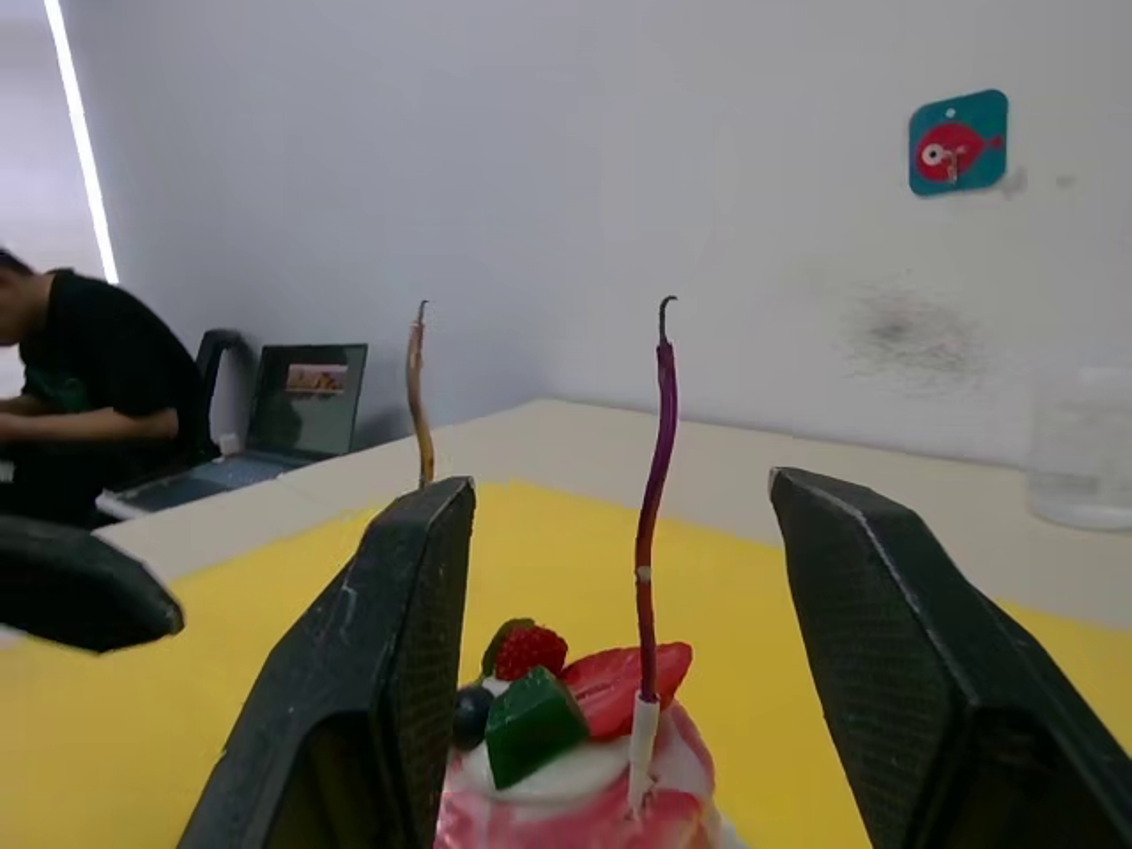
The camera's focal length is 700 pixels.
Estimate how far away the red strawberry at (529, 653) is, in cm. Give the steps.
True size: about 1.7 cm
Edges: (497, 653), (565, 653)
Apparent size = 565 - 497 = 68 px
Distance = focal length * true size / apparent size = 700 * 1.7 / 68 = 17.5 cm
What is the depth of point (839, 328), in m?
0.690
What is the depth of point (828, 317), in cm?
69.6
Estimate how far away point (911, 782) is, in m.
0.064
